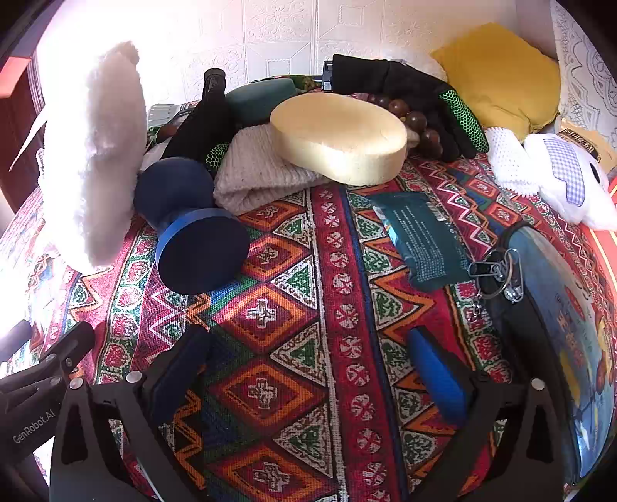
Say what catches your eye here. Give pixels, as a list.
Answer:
- teal packet (420, 239)
- yellow sponge (339, 137)
- yellow cushion (501, 73)
- key ring (497, 274)
- small white plush (570, 178)
- blue printed zip case (555, 328)

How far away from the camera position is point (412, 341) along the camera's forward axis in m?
0.08

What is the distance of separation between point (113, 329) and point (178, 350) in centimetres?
4.4

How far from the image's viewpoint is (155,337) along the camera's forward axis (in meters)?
0.07

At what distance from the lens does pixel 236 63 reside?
1.423 ft

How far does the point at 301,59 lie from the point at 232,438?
2.185ft

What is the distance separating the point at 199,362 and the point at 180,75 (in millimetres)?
693

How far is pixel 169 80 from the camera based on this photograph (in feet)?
1.41

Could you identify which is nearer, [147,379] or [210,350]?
[147,379]

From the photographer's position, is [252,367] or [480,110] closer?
[252,367]

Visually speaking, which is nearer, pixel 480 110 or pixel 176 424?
pixel 176 424

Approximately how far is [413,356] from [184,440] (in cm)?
8.6

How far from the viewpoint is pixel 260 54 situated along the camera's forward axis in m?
0.42

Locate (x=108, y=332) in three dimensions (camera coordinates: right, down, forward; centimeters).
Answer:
(-8.5, 3.4, 7.2)

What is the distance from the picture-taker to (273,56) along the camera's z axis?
0.43m

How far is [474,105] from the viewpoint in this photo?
0.36 metres

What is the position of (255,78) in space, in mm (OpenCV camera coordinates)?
(-126, -450, 474)

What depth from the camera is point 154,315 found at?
8.2 centimetres
